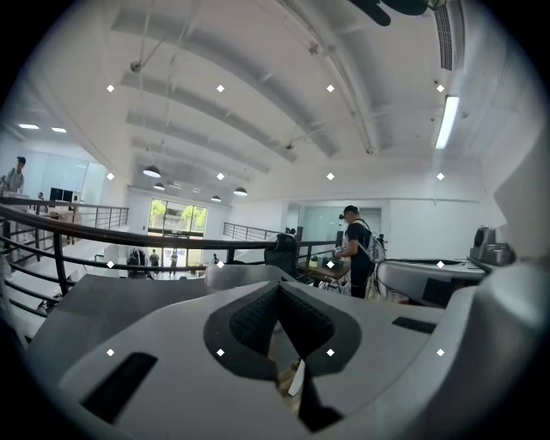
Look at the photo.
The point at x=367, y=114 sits 5.6 ft from the camera.
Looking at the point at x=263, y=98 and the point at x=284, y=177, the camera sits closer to the point at x=263, y=98.
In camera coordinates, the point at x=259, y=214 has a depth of 19.4 ft.
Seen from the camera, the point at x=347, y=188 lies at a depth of 11.2 ft.
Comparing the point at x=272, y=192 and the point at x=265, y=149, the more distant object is the point at x=272, y=192.
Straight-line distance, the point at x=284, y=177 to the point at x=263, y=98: 10.7 ft.
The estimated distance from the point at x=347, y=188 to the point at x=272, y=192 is 9.6 ft.
